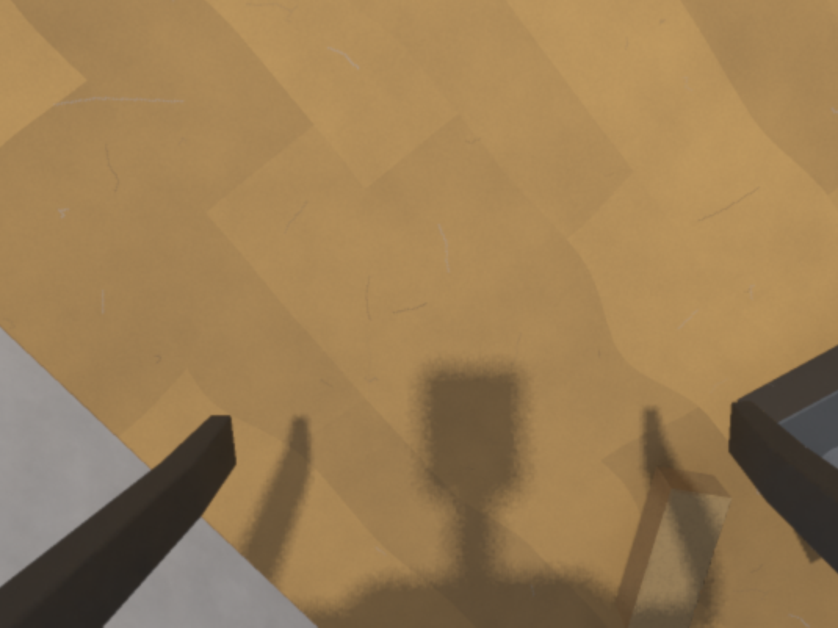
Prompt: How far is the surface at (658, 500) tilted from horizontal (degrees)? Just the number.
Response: 89

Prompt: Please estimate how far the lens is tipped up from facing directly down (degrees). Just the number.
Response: 18

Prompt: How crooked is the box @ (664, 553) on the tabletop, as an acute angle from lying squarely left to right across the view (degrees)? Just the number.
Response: 79

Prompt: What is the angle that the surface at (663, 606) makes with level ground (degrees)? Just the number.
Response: 0

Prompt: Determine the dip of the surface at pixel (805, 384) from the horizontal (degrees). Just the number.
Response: 90

